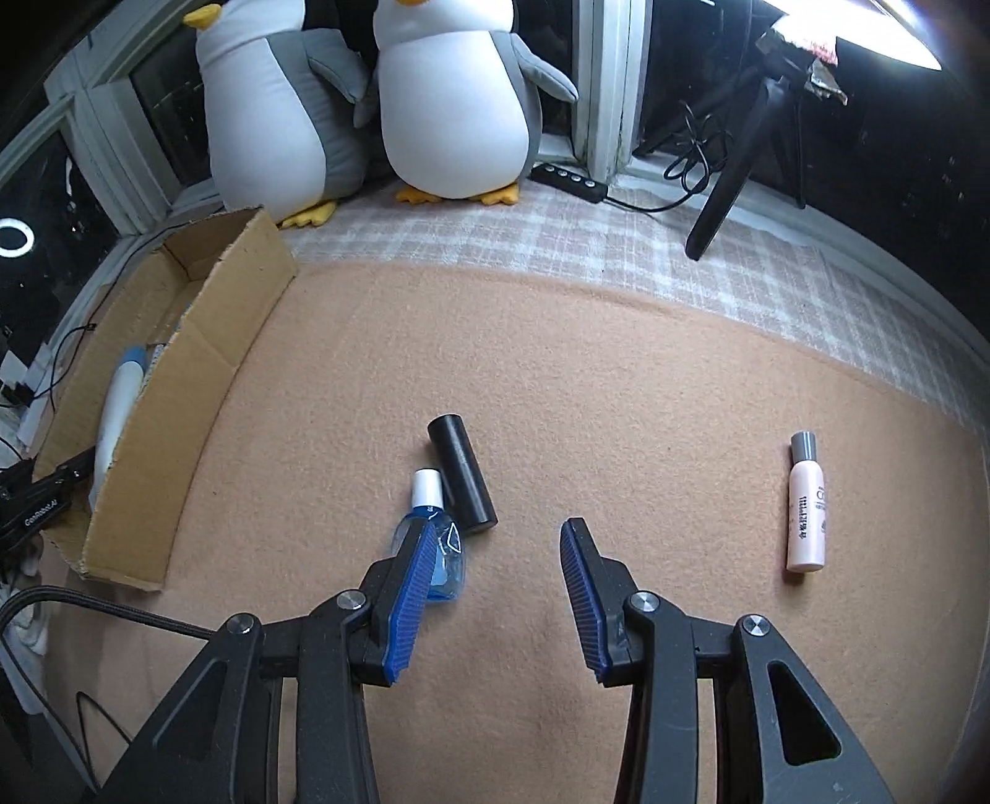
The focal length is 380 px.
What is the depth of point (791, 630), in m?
0.126
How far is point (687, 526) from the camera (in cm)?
15.6
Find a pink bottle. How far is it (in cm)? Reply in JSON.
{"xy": [806, 501], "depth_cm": 13.8}
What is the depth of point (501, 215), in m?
0.264
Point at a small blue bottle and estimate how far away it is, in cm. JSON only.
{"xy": [447, 565], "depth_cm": 14.3}
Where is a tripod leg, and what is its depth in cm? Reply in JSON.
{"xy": [724, 192], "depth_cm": 19.2}
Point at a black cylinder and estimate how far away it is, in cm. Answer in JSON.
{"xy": [461, 474], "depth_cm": 16.0}
